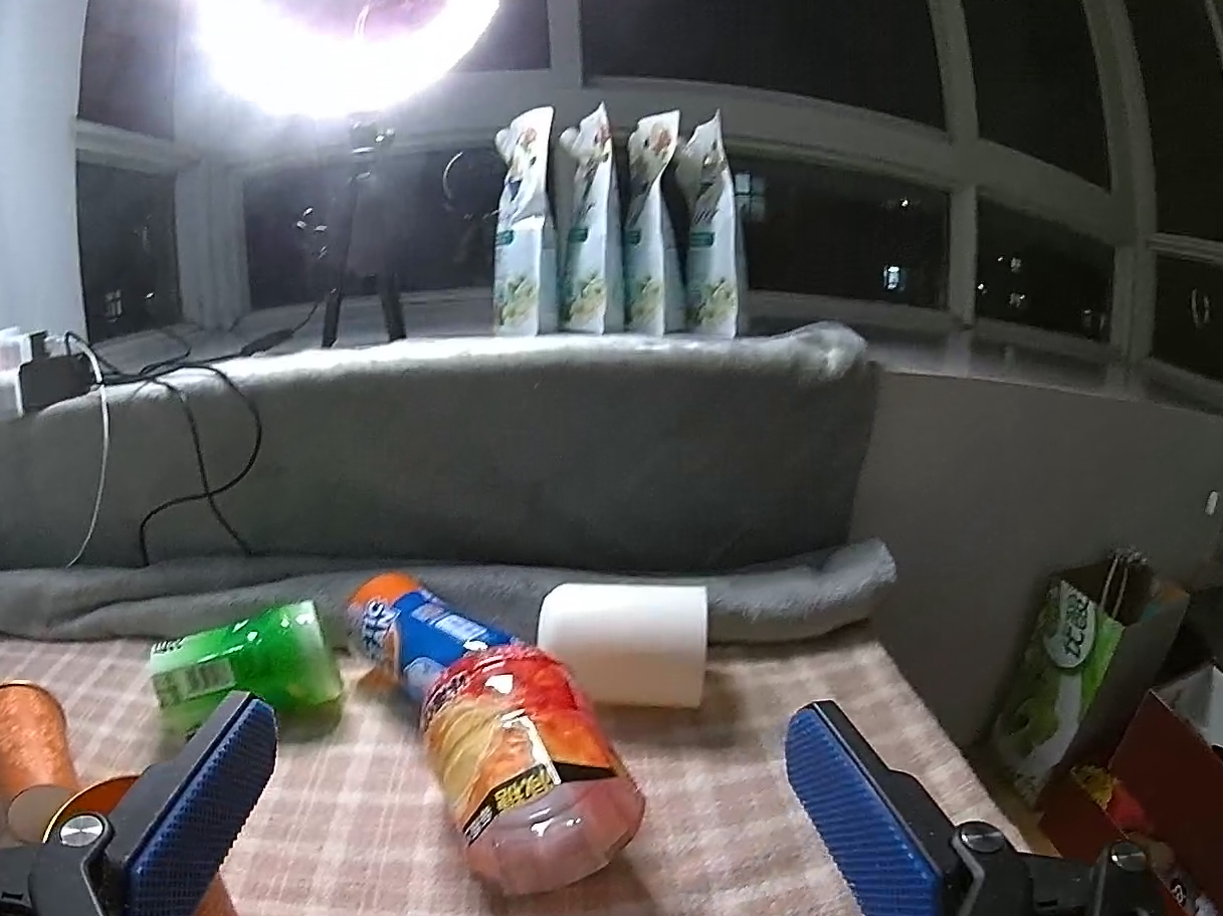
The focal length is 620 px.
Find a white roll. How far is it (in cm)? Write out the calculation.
Pixel: (631, 642)
Endpoints: (539, 644), (706, 647)
Span in the image = sqrt((706 - 539)^2 + (647 - 644)^2) = 167 px
Physical span: about 9.7 cm
Distance = focal length * physical span / span in the image = 620 * 9.7 / 167 = 36.0 cm
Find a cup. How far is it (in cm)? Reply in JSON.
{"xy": [17, 723], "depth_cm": 25.9}
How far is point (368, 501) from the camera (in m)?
0.456
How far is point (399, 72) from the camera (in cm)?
41.3
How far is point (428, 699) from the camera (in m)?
0.297
